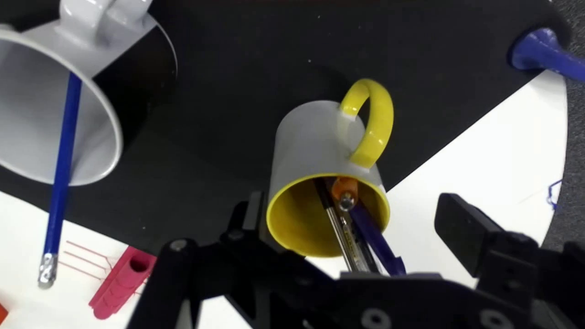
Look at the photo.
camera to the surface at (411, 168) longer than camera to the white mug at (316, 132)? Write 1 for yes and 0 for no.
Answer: 1
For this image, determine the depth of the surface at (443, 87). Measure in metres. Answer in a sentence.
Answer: In camera coordinates, the surface at (443, 87) has a depth of 0.266 metres.
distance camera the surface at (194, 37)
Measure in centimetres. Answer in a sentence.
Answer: The z-distance from the camera to the surface at (194, 37) is 25.0 centimetres.
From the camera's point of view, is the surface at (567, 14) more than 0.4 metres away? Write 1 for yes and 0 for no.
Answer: 0
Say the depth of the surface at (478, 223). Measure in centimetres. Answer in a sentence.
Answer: Relative to the camera, the surface at (478, 223) sits at a depth of 13.1 centimetres.
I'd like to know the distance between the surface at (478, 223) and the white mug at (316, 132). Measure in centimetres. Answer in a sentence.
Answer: In the real scene, the surface at (478, 223) and the white mug at (316, 132) are separated by 12.6 centimetres, point to point.
